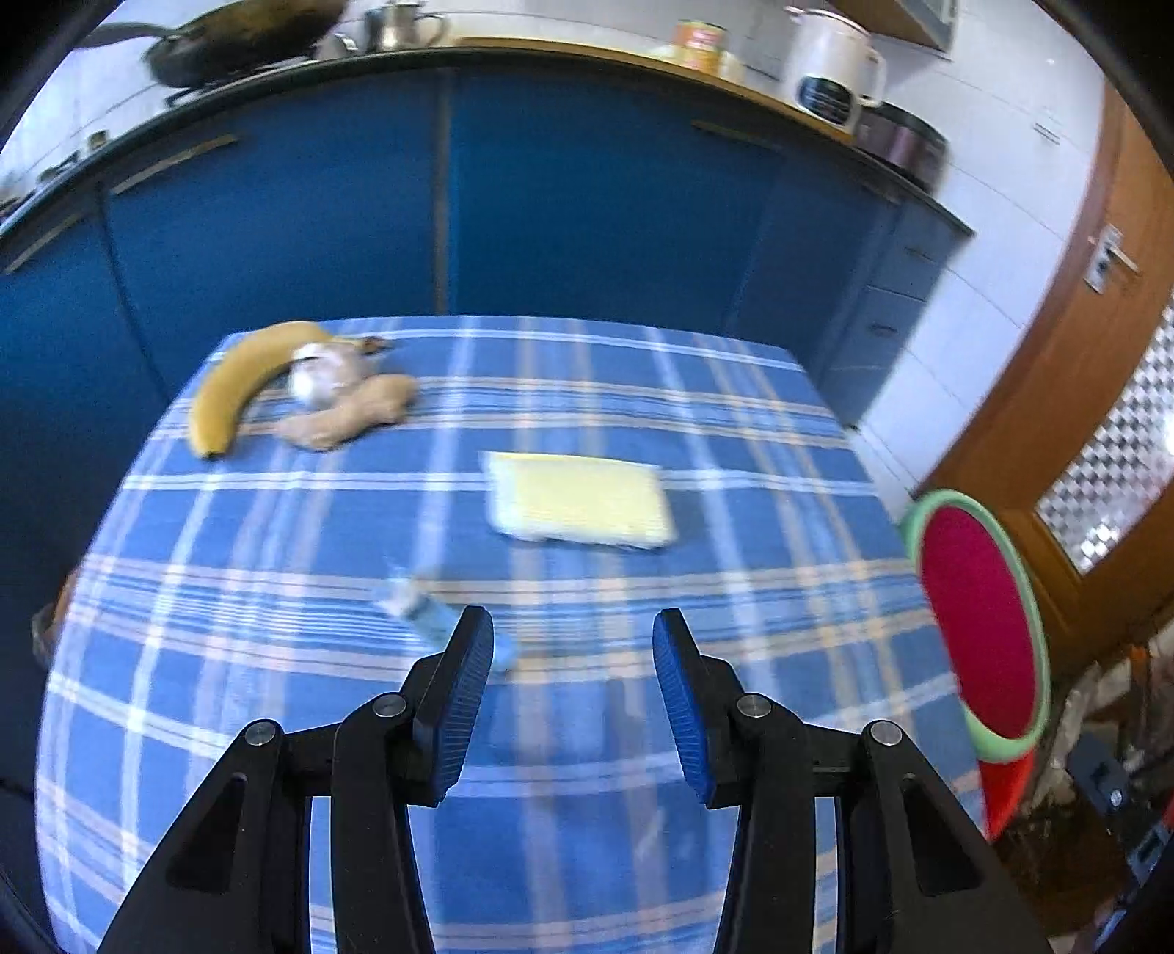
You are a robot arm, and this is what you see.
Given the banana, is the small blue-grey wrapper down or up from it in the picture? -> down
For the pale yellow sponge to end up at the ginger root, does it shift right or left? -> left
In this image, would the banana be right or left of the small blue-grey wrapper? -> left
Relative to the ginger root, is the small blue-grey wrapper up or down in the image? -> down
